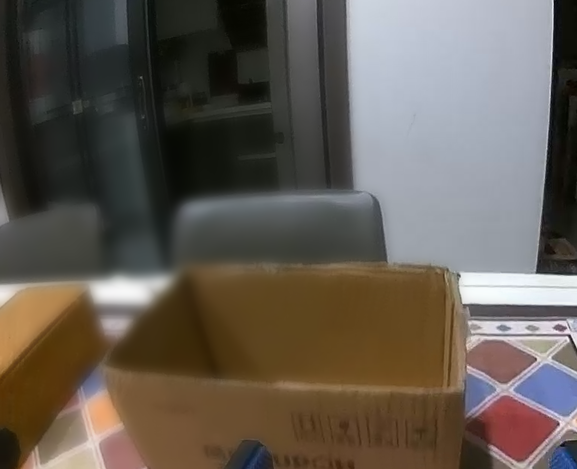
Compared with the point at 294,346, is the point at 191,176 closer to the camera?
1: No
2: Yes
1
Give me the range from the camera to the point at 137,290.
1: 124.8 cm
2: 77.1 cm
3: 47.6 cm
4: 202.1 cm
2
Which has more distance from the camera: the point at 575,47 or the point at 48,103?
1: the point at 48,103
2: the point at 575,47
2
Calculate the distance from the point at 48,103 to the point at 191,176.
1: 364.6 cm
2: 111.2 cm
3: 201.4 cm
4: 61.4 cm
3
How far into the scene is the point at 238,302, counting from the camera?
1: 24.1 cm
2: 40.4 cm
2
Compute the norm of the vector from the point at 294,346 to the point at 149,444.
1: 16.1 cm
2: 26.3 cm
1
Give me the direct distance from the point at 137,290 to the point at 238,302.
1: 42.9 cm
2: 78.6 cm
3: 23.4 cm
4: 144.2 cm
1
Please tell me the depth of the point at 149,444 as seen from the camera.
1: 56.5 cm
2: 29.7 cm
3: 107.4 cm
2
